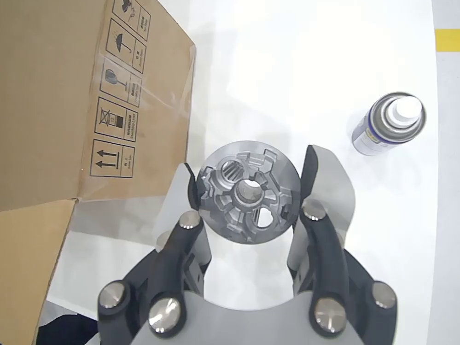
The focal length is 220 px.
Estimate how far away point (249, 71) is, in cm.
32.3
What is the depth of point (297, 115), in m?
0.301
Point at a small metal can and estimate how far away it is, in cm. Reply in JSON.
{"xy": [395, 118], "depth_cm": 17.7}
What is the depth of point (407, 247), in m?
0.258
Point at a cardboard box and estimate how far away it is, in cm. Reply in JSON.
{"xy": [82, 71], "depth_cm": 17.8}
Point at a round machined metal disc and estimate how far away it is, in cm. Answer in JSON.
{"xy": [268, 193], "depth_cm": 11.3}
